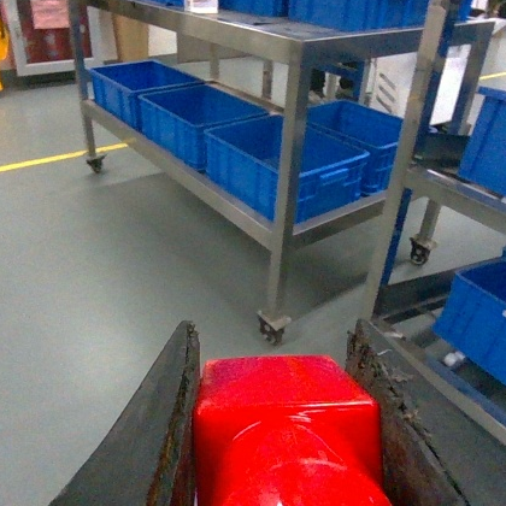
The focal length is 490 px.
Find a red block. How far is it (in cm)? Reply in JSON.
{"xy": [287, 428], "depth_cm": 7.7}
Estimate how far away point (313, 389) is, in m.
0.084
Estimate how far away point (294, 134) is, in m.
1.133
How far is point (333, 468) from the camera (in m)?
0.070
